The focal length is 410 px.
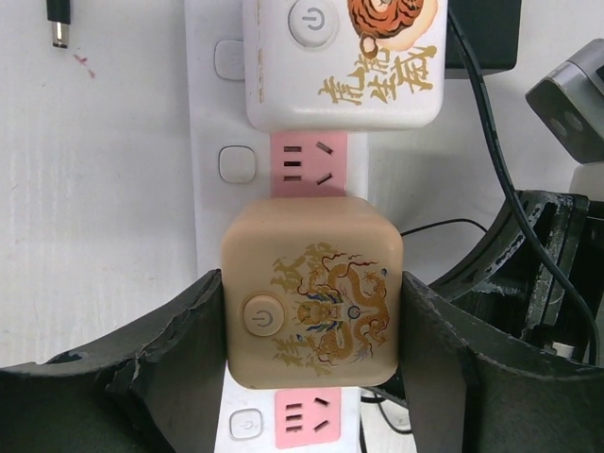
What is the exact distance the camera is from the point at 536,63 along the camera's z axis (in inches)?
8.87

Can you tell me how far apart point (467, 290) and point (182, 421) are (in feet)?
0.375

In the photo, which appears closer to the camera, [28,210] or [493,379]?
[493,379]

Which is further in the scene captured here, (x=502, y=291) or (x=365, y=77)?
(x=502, y=291)

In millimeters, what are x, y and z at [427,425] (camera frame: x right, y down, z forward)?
(32, 51, 103)

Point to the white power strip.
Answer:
(205, 142)

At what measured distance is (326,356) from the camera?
12.3 cm

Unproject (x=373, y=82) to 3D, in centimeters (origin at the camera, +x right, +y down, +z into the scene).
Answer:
(2.1, -4.2, 12.0)

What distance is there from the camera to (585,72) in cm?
14.5

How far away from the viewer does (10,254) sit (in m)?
0.183

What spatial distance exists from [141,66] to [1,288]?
116 mm

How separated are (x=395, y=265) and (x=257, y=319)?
4.3cm

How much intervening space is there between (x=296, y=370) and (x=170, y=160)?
0.381 ft

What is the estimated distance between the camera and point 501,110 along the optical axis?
0.740 feet

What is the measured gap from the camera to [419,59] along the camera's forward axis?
11.9 cm

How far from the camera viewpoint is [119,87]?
18.1cm

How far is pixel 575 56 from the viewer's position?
14.9 cm

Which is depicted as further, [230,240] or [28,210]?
[28,210]
